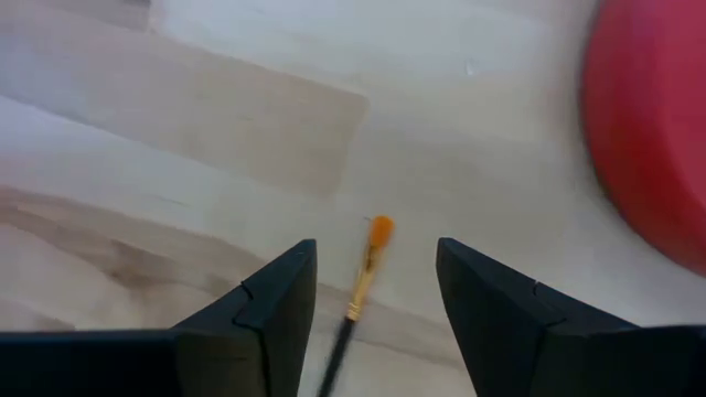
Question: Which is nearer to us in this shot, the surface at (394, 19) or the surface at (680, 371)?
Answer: The surface at (680, 371).

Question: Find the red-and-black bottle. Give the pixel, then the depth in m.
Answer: Can't see any red-and-black bottle.

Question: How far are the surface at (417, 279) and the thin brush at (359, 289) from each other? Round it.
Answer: 0.02 m.

